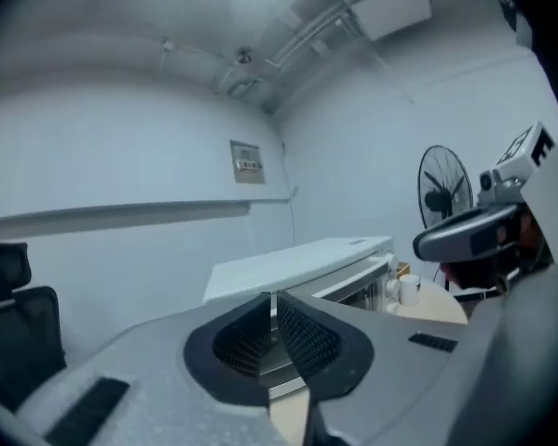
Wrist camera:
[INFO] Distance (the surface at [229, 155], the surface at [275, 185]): 0.72 meters
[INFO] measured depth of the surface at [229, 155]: 1.58 meters
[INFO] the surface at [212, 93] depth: 1.47 meters
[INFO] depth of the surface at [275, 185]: 2.01 meters
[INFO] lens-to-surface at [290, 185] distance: 2.13 meters
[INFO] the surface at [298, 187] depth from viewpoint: 2.05 meters
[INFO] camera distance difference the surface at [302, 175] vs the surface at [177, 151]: 0.82 meters
